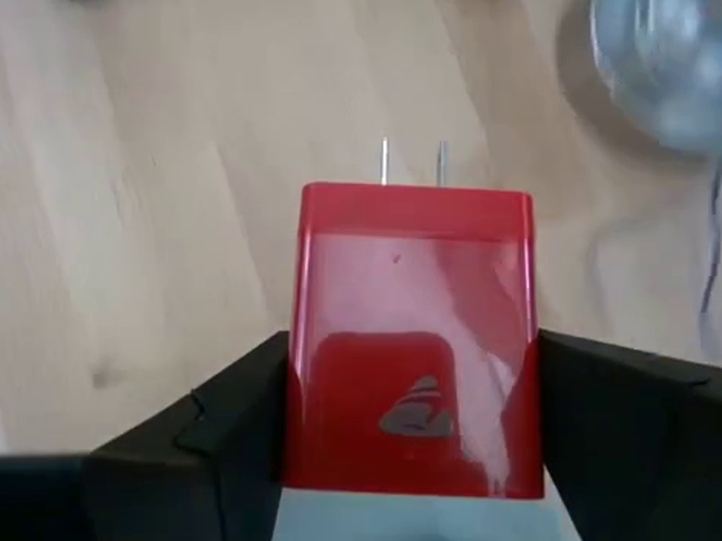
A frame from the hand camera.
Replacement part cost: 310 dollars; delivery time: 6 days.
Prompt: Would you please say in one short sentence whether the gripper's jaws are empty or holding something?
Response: The jaws are holding something.

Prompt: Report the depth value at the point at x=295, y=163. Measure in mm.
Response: 264 mm

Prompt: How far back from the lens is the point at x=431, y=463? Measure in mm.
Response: 84 mm

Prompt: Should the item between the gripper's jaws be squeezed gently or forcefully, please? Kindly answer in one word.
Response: Gently

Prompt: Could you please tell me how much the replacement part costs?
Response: 310 dollars

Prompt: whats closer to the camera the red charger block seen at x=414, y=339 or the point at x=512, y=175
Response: the red charger block seen at x=414, y=339

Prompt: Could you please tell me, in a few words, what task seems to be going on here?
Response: Gripping a charger block

